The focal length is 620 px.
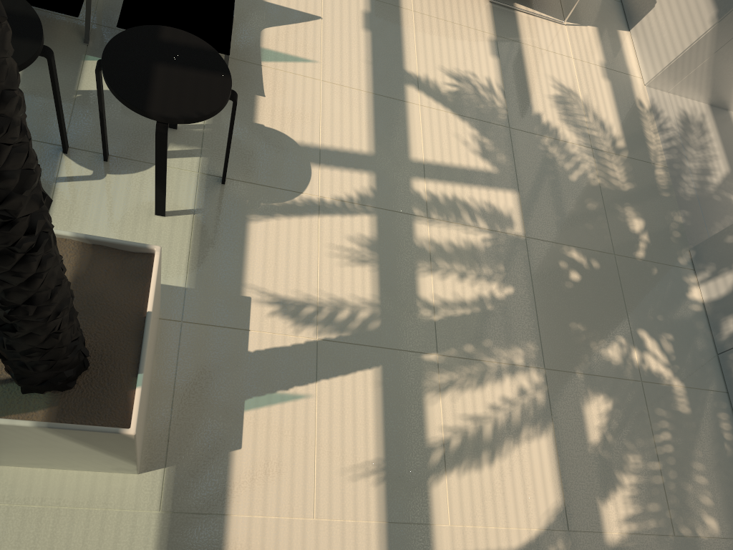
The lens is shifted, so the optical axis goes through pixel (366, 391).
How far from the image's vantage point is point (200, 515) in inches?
130

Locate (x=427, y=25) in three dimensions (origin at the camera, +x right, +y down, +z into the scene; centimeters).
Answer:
(54, -322, 550)

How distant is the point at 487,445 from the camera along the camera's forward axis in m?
4.00

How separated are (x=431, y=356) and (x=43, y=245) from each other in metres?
2.65

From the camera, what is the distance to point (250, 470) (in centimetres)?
347

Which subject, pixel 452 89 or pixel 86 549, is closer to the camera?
pixel 86 549

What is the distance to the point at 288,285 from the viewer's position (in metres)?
4.02

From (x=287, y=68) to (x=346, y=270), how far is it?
1.81m

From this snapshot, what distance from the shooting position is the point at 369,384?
3912 mm

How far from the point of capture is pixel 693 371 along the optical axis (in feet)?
15.8

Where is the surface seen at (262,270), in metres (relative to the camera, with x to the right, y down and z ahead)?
(-0.67, -0.78, 4.00)

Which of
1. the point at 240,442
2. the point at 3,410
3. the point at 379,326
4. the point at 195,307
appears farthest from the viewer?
the point at 379,326

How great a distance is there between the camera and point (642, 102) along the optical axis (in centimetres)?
604

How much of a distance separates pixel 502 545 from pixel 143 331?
2372 mm

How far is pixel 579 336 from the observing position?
4.61 metres

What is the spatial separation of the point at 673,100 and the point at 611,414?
12.4ft

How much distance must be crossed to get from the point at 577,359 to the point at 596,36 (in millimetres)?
3827

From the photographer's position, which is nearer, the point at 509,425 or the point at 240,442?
the point at 240,442

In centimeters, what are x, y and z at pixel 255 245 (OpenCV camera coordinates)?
(-72, -95, 406)

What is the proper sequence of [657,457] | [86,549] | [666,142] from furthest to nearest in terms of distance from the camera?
[666,142]
[657,457]
[86,549]

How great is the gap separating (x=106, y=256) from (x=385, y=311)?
179 centimetres

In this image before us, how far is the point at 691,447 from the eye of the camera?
4.52 metres

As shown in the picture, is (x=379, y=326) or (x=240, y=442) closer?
(x=240, y=442)
